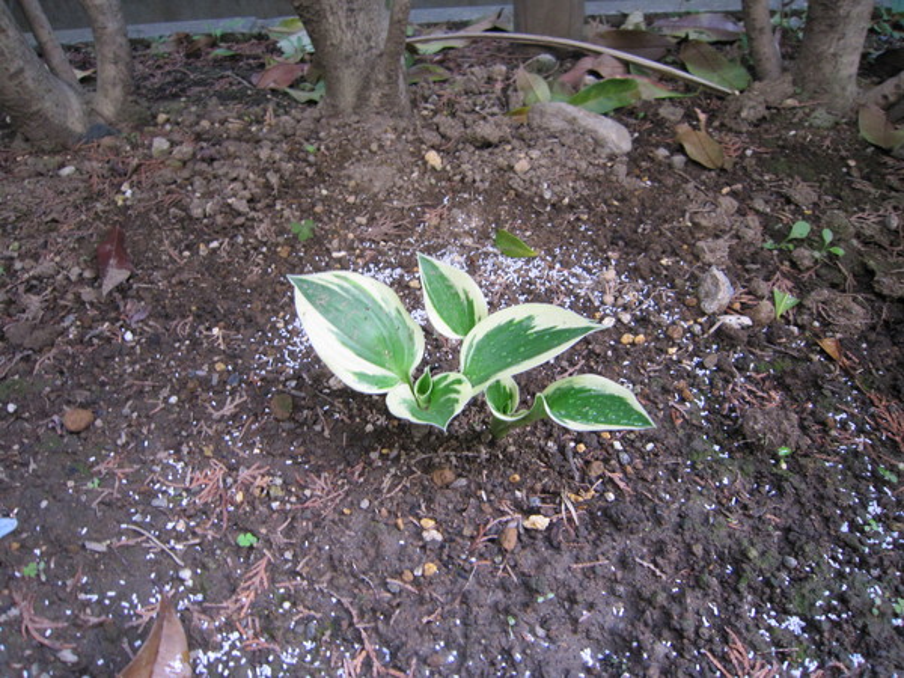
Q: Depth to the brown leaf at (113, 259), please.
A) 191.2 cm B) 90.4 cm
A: B)
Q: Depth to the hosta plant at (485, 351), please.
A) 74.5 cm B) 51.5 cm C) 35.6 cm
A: A)
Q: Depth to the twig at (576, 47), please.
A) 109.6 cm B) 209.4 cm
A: A)
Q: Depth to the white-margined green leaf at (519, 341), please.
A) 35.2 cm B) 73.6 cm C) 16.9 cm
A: B)
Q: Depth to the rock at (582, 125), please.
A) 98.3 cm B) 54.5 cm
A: A)
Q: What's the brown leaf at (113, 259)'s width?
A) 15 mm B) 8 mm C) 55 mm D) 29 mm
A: D)
